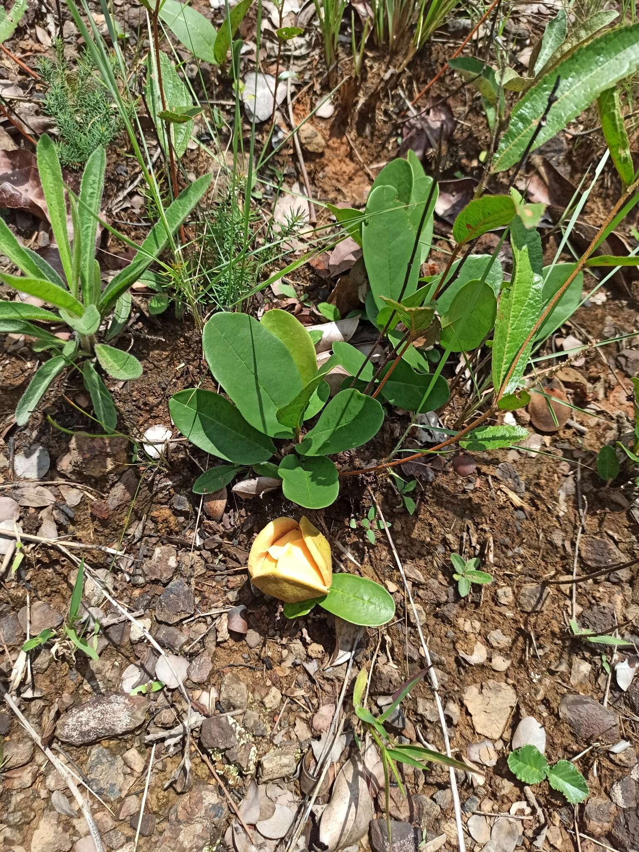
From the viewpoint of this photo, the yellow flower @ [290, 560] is 30.1 centimeters away.
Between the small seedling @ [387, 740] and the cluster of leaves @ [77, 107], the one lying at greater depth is the cluster of leaves.
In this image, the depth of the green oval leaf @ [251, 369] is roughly 32.0 centimeters.
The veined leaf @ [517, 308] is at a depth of 29.8 centimeters.
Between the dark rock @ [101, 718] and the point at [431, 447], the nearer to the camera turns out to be the dark rock @ [101, 718].
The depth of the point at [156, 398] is 34.8 centimeters.
